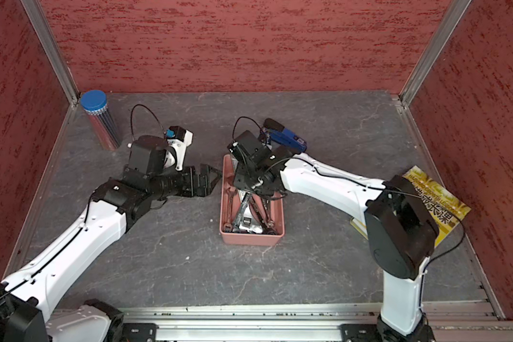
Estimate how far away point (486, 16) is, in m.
0.904
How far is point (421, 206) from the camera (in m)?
0.526
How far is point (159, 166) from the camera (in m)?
0.645
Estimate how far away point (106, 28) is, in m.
1.062
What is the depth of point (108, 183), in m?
0.604
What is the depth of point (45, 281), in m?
0.440
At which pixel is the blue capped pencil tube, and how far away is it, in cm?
(94, 103), 93.7 cm
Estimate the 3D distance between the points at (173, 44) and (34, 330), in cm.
86.1
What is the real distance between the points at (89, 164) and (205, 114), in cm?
40.1
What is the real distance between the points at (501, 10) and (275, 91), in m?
0.655
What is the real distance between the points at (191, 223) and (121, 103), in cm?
52.1
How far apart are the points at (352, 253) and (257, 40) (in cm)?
66.6
